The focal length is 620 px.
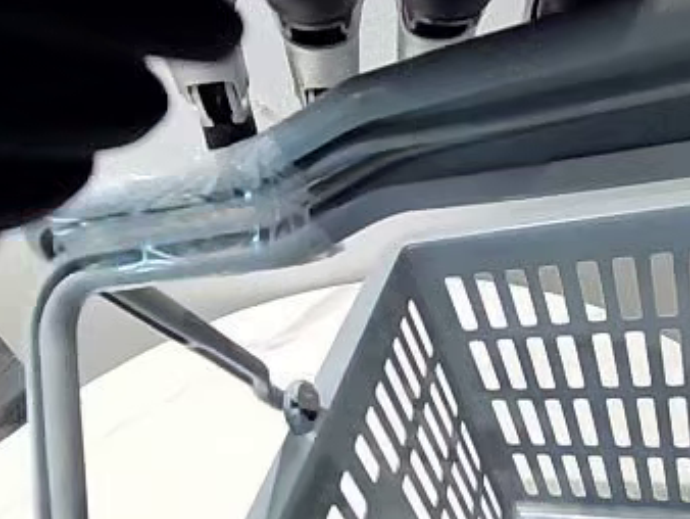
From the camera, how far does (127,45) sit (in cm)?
6.1

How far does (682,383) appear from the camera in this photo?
29.4 centimetres

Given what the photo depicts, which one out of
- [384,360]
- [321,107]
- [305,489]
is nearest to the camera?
[321,107]

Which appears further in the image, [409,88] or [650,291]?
[650,291]

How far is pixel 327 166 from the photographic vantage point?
94 millimetres

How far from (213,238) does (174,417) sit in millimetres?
538

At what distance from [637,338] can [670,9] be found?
0.895ft

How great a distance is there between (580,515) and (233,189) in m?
0.32

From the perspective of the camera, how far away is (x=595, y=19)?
0.07 meters

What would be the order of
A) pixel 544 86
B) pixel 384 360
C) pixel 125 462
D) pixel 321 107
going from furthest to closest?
pixel 125 462 > pixel 384 360 > pixel 321 107 > pixel 544 86

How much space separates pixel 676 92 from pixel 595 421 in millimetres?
280

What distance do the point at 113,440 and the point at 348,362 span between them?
0.46 metres

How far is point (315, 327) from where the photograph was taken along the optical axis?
61.9 cm

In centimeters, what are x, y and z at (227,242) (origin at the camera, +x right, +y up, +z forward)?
(-2.0, 0.3, 10.6)

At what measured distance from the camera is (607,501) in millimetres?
334

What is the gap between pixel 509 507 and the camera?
1.150 feet

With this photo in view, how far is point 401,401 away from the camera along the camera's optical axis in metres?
0.27

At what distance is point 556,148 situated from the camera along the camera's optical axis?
7.6 cm

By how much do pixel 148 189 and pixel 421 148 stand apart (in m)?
0.05

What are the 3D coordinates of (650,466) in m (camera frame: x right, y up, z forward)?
(0.158, -0.108, 0.323)

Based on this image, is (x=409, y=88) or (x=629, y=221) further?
(x=629, y=221)

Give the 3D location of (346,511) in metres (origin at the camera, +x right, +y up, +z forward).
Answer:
(0.000, -0.086, 0.209)

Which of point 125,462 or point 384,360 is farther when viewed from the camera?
point 125,462
